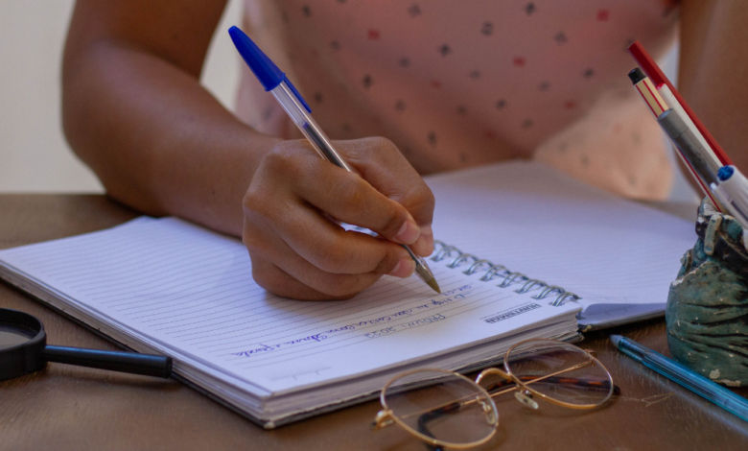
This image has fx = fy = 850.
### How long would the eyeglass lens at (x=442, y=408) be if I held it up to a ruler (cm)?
5.2 cm.

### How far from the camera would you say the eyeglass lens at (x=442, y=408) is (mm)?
About 383 mm.

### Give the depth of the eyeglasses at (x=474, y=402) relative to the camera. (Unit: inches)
That's 15.2 in.

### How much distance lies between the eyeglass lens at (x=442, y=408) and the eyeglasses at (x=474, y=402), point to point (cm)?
That's roughly 1.5 cm.

